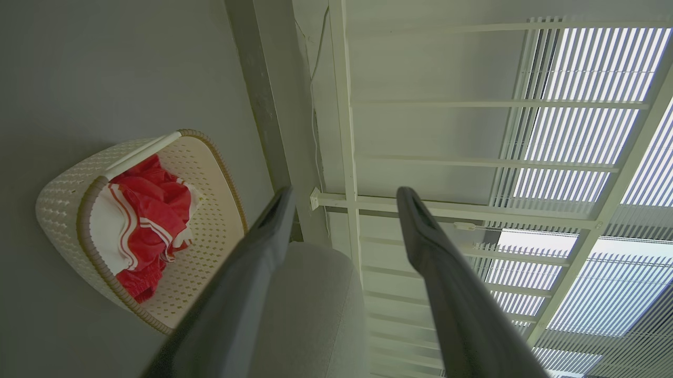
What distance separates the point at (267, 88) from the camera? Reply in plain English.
The point at (267, 88) sits 69.3 cm from the camera.
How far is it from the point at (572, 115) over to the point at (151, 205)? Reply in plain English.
Measured point to point, the point at (572, 115) and the point at (151, 205) are 104.6 cm apart.
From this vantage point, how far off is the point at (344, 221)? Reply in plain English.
The range from the camera to the point at (344, 221) is 131.9 cm.
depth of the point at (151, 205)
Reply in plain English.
The distance from the camera to the point at (151, 205) is 38.7 cm.
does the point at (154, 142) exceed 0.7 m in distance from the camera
no
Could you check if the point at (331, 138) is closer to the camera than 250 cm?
yes
